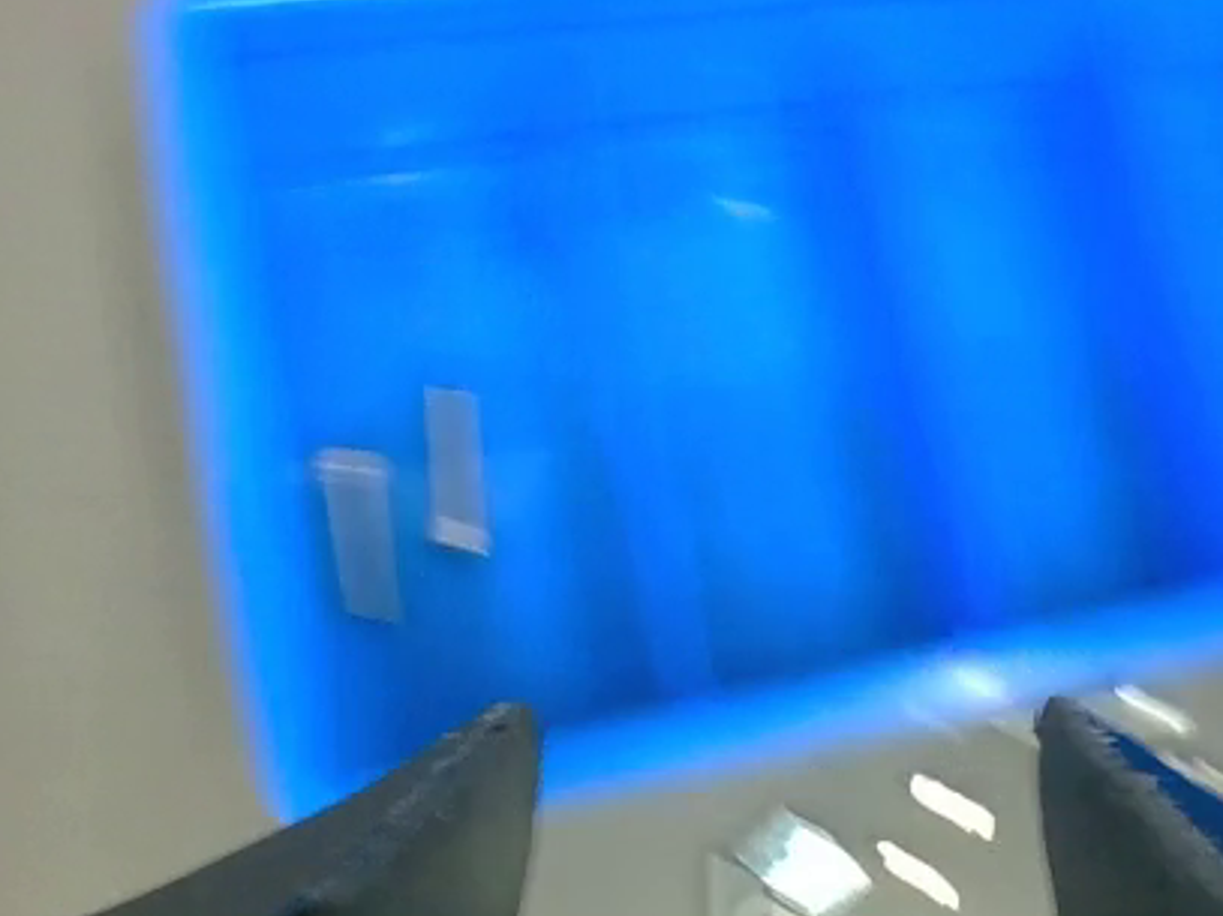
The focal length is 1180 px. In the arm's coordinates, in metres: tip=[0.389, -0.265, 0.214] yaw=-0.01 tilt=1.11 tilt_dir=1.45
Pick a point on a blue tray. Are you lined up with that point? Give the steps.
Blue tray: pixel (957, 319)
Going straight down, the gripper lands at: (652, 798)
Offset right in the image ≈ 0.093 m
Offset up in the image ≈ 0.149 m
Image right, in the arm's axes = (cos(yaw), sin(yaw)) = (cos(-0.01), sin(-0.01)) = (1.000, -0.010)
Image up, in the arm's axes = (-sin(yaw), cos(yaw)) = (0.010, 1.000)
Move = offset right * image right + offset up * image up = 0.093 * (1.000, -0.010) + 0.149 * (0.010, 1.000) = (0.094, 0.148) m
New position = tip + move = (0.389, -0.265) + (0.094, 0.148) = (0.483, -0.117) m
Distance to move = sqrt(0.094^2 + 0.148^2) = 0.175 m
Lined up (within 0.02 m)? 0.175 >= 0.02, so no
